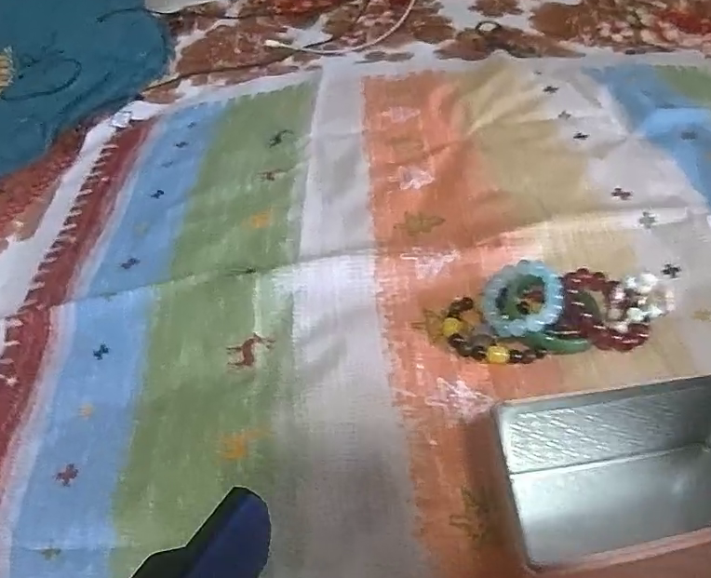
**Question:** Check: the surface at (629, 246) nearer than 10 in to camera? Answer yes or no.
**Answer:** no

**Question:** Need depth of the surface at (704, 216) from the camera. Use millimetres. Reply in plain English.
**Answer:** Relative to the camera, the surface at (704, 216) sits at a depth of 436 mm.

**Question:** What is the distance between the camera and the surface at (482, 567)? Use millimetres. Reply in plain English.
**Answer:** The camera sees the surface at (482, 567) at a depth of 265 mm.

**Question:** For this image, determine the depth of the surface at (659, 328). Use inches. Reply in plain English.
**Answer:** From the lens, the surface at (659, 328) is about 14.6 in away.

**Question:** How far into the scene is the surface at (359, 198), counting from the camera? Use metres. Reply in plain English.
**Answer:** The camera sees the surface at (359, 198) at a depth of 0.535 m.

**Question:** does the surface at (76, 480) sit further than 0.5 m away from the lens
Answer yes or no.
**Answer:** no

